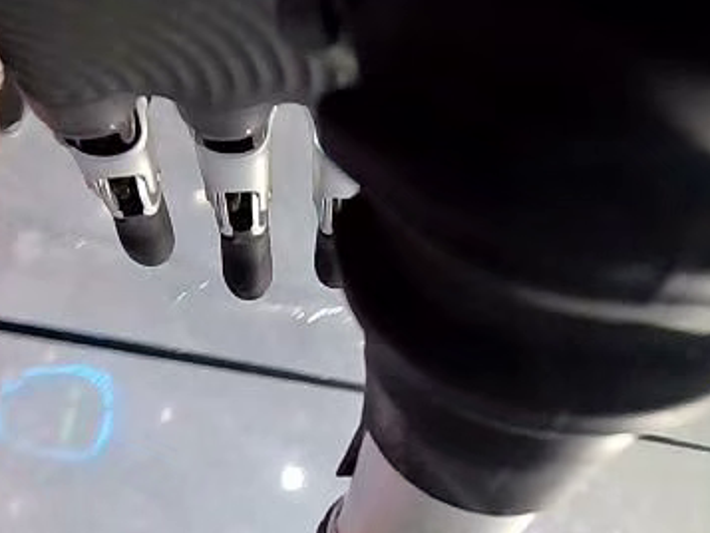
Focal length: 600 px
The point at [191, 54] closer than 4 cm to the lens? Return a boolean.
False

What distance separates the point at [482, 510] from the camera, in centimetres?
Close to 9.2 cm.

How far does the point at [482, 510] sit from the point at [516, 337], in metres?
Just about 0.035 m.

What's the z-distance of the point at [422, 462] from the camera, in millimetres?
89 mm.

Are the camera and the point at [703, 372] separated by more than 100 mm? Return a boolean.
False

